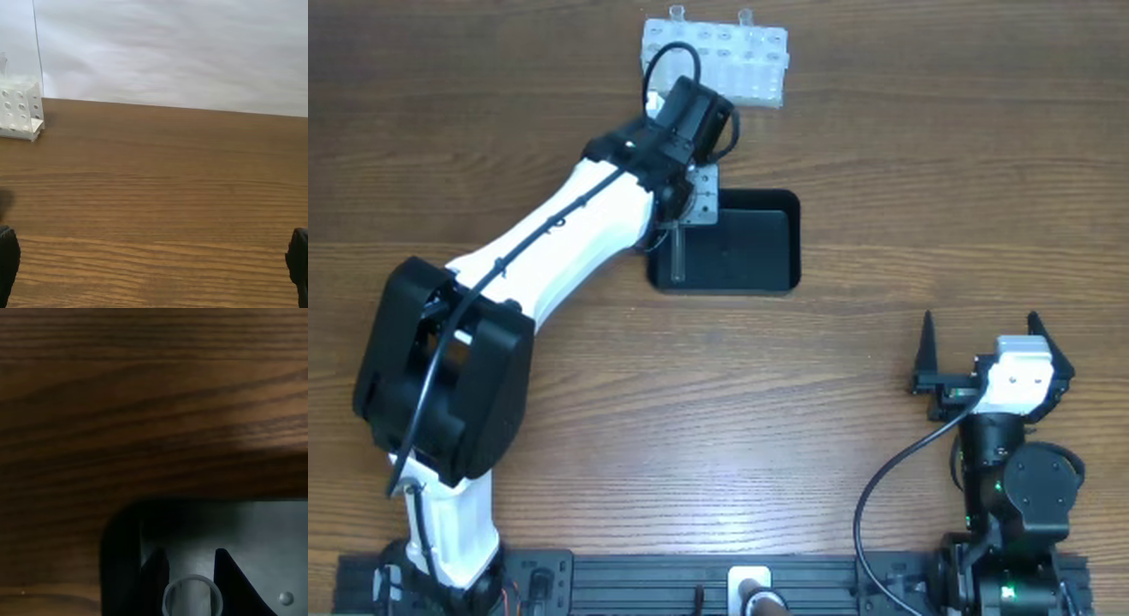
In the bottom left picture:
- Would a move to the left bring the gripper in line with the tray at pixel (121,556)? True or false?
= True.
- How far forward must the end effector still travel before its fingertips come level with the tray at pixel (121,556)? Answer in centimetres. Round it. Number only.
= 4
